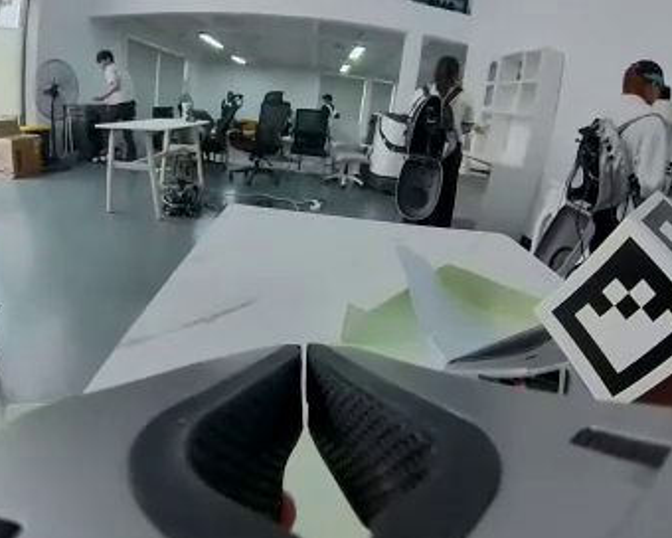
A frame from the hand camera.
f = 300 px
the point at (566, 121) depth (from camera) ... 2.60 m
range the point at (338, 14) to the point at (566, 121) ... 4.01 m
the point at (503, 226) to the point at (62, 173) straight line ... 6.23 m
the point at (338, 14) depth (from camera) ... 3.98 m
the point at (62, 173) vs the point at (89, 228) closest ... the point at (89, 228)
